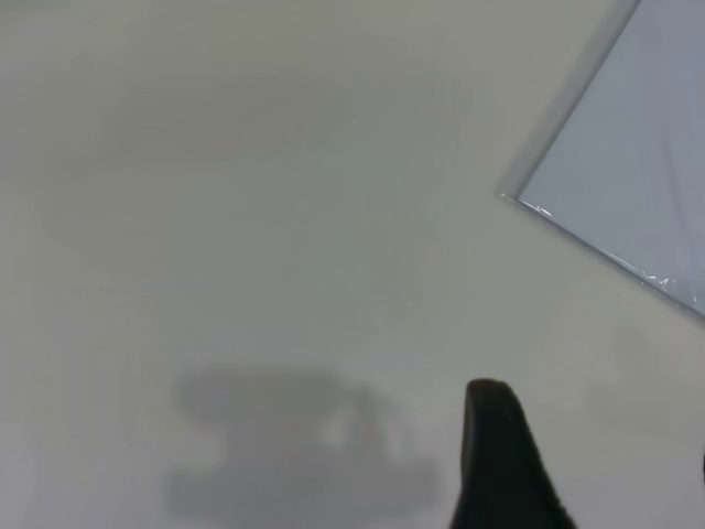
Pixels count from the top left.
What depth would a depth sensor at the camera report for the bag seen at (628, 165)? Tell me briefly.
Roughly 474 mm from the viewpoint.
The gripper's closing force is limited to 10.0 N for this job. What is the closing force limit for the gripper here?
The closing force is limited to 10.0 N.
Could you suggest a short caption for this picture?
Plastic-wrapped item on a pale surface
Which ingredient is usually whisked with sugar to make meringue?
Egg whites
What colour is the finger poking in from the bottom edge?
Black
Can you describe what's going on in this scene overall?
A mostly empty, pale, slightly shiny surface fills the view, with a blurry grey shadow or reflection near the bottom. A flat, light-coloured item in clear plastic is partly visible at the upper right. A dark gripper finger pokes in from the bottom edge.
